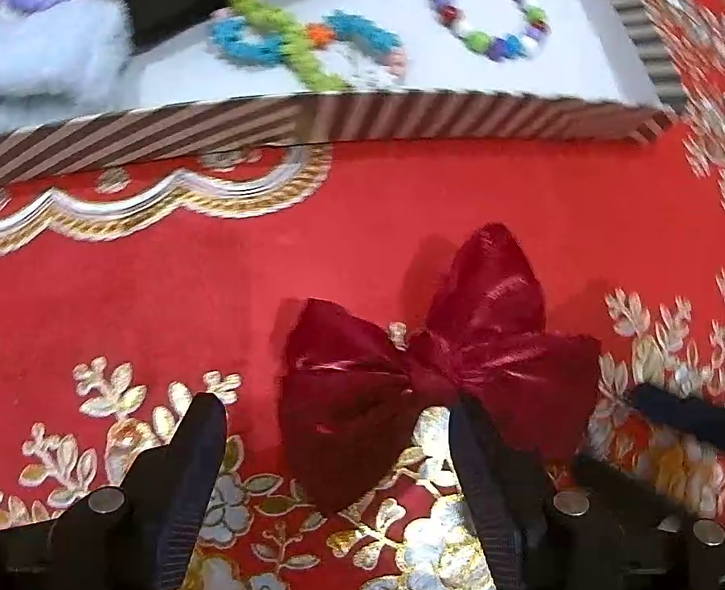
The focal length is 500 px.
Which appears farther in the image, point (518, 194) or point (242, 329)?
point (518, 194)

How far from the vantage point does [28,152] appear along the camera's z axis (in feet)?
0.446

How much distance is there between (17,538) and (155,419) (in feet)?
0.274

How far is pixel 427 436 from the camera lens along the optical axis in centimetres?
16.6

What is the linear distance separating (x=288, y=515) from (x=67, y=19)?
7.59 inches

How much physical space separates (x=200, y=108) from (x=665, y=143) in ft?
0.775

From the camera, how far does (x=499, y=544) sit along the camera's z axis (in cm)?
8.1

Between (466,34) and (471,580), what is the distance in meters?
0.229

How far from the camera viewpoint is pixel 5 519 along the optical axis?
129 millimetres

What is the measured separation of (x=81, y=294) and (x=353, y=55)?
5.70 inches

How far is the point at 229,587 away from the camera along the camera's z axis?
0.141 meters

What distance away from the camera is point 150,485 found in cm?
8.2

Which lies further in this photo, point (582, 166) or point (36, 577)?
point (582, 166)

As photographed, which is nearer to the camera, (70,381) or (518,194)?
(70,381)

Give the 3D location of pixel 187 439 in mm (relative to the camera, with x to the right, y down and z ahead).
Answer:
(-37, 31, 98)

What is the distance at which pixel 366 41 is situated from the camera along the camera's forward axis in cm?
18.6

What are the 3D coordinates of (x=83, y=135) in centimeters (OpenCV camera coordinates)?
(-9.0, -5.2, 13.6)

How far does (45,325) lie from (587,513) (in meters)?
0.170

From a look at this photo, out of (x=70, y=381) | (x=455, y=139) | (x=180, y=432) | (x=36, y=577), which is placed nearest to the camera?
(x=36, y=577)

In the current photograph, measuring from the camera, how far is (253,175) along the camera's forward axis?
0.573 ft

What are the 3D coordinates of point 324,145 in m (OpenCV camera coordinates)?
(-0.014, -0.057, 0.183)

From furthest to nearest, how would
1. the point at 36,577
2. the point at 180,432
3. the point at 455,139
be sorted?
the point at 455,139 > the point at 180,432 > the point at 36,577

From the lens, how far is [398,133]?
180 mm
